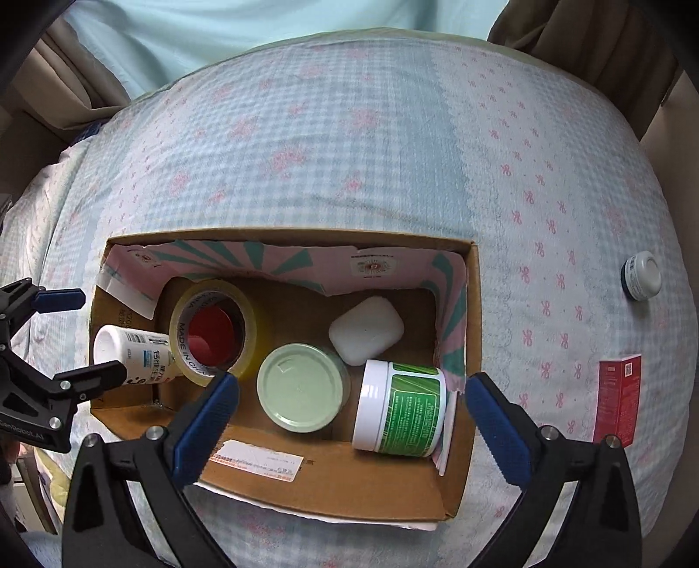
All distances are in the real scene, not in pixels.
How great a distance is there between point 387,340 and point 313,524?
204 mm

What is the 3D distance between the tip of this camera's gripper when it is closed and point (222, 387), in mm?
63

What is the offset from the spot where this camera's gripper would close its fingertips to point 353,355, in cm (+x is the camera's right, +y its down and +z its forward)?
(0.2, 0.8, 8.3)

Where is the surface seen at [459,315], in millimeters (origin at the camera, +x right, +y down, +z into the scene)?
(66, 10, 152)

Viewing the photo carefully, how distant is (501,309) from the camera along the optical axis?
0.218m

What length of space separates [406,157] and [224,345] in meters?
0.259

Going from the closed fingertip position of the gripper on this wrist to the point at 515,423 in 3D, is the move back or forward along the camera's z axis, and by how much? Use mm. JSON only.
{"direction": "back", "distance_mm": 60}

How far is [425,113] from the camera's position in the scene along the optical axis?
0.266 meters

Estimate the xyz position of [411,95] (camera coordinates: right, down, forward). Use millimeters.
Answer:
(83, -274, 275)

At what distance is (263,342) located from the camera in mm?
217

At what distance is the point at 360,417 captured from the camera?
0.511 feet

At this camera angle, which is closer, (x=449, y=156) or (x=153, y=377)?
(x=153, y=377)

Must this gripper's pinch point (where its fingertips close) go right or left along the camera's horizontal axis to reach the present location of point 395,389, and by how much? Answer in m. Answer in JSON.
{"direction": "right", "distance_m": 0.027}

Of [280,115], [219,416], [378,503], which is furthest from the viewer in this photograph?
[280,115]

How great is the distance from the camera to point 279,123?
0.950 feet

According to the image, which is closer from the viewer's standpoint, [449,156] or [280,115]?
[449,156]

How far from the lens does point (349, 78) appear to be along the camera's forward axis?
11.54 inches

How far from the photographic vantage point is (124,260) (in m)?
0.195

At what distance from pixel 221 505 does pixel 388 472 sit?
0.678ft

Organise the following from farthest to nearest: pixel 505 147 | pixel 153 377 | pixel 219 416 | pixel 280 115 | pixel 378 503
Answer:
pixel 280 115
pixel 505 147
pixel 153 377
pixel 378 503
pixel 219 416

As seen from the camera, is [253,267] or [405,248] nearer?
[405,248]

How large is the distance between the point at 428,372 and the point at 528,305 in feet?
0.432

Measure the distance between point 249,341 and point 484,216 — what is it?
0.246m

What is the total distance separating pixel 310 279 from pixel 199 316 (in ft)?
0.351

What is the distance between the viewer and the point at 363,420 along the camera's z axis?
0.509 feet

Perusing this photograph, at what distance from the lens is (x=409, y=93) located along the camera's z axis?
27.6 centimetres

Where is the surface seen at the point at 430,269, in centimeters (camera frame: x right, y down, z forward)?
(5.5, -2.1, 17.7)
